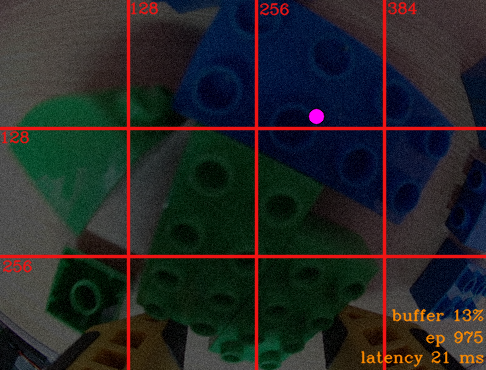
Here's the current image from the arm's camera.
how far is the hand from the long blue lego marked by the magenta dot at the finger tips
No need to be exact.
around 8 cm
